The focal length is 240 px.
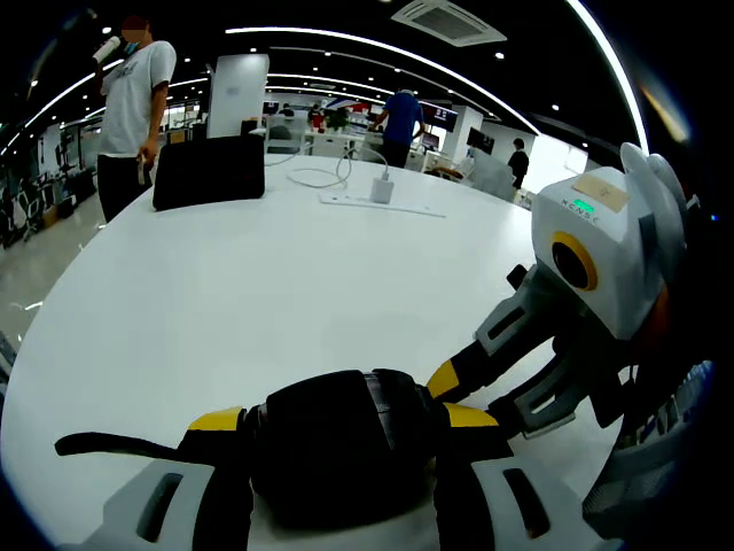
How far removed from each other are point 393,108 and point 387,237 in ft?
9.156

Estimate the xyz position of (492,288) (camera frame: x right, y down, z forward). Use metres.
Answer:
(0.204, -0.003, 0.319)

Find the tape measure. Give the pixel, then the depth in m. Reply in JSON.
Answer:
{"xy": [344, 455], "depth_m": 0.061}

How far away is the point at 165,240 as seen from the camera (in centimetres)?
26.0

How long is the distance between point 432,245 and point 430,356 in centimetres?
23.4

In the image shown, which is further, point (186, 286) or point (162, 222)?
point (162, 222)

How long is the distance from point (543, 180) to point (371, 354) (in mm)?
6208

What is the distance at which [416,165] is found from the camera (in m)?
3.093

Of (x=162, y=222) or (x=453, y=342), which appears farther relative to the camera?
(x=162, y=222)

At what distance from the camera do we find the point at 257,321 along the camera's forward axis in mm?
196

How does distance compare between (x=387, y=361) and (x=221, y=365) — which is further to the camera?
(x=387, y=361)

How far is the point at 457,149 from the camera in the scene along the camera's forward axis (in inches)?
189.64

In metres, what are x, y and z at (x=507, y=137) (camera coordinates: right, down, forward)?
(3.929, -3.934, 4.405)

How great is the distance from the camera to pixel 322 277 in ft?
0.855

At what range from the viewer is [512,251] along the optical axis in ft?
1.554

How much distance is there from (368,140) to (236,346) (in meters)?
3.318

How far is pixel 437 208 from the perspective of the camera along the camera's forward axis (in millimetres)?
584

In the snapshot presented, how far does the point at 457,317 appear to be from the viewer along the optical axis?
0.824 ft
